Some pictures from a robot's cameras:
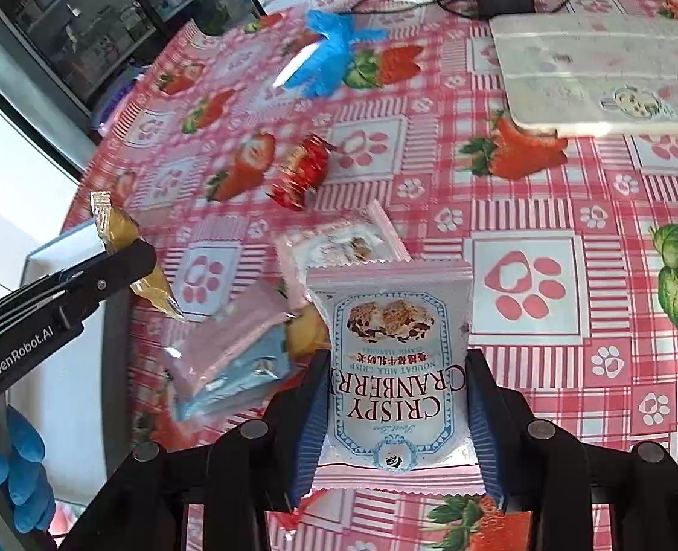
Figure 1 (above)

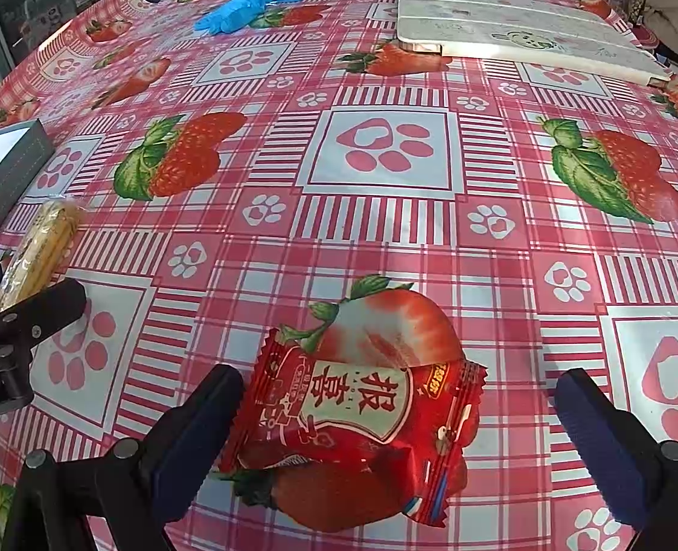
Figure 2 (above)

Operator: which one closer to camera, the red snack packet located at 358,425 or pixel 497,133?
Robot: red snack packet located at 358,425
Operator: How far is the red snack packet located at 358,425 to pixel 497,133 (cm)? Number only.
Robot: 15.5
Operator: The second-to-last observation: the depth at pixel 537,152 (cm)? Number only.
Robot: 22.6
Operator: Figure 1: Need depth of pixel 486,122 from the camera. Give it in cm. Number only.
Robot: 25.4
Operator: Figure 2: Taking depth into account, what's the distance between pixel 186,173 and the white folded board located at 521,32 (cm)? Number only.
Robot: 27.8
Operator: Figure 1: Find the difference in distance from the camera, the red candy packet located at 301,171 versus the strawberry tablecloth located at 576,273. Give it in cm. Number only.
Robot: 9.1
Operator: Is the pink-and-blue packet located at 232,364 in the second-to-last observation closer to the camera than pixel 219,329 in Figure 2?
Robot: No.
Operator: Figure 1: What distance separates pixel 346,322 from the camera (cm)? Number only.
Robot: 12.0
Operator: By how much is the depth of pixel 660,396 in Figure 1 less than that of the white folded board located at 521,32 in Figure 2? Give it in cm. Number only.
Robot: 9.9
